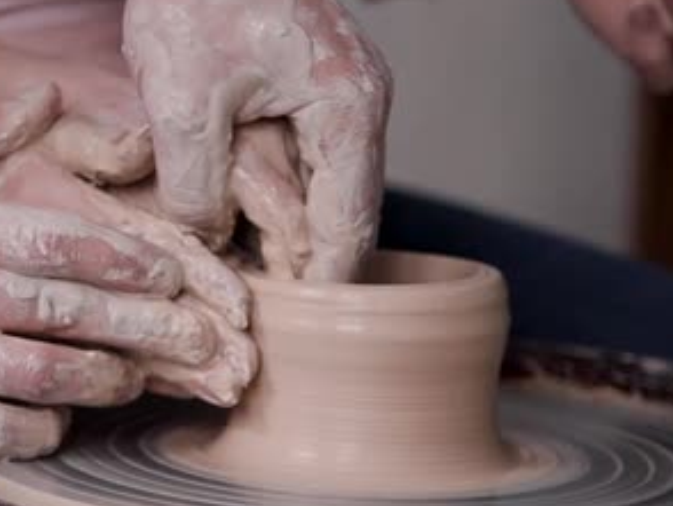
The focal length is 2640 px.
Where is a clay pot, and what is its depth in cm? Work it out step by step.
Position in the image: (369, 385)
Edges: (168, 454), (507, 330)
Span in the image = √((507 − 168)² + (454 − 330)²) = 361 px
Real span ≈ 11.0 cm
Distance = focal length × real span / span in the image = 2640 × 11.0 / 361 = 80.4 cm
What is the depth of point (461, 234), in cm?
116.7
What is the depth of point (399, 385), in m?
0.803
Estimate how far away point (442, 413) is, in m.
0.809
